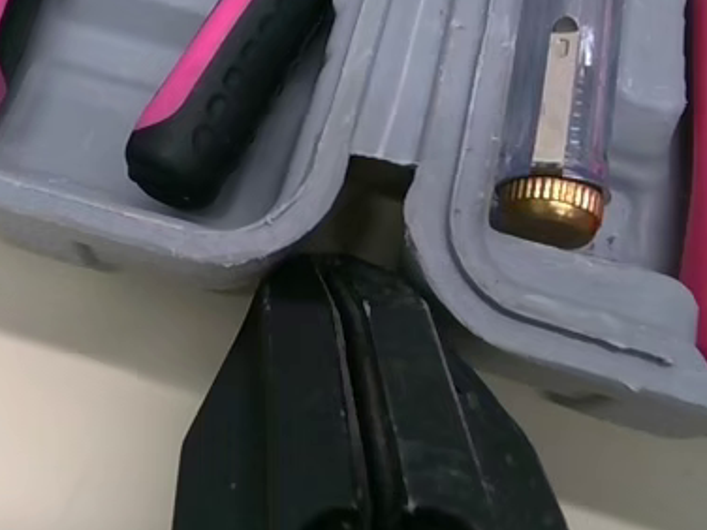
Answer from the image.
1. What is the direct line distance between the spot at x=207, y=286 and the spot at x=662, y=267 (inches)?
roughly 2 in
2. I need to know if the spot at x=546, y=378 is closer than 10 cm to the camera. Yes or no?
yes
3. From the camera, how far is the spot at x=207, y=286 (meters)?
0.09 m or so.
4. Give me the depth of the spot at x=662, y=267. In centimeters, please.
That's 10 cm.
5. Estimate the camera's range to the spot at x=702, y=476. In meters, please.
That's 0.10 m.
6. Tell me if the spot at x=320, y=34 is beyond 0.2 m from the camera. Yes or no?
no
